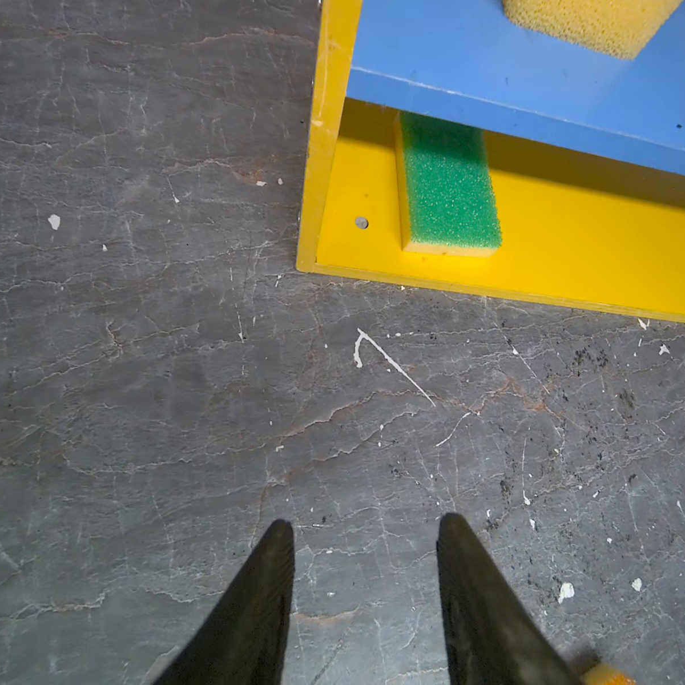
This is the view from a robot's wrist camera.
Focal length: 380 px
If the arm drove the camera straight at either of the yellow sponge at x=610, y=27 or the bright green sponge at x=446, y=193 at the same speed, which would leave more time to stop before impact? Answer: the bright green sponge
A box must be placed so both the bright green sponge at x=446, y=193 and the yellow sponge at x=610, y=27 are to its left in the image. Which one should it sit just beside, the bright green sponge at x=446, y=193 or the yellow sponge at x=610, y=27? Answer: the yellow sponge
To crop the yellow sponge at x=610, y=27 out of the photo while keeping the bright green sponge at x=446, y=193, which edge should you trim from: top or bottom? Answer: top
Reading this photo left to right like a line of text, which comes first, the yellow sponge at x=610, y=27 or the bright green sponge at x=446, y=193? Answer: the bright green sponge
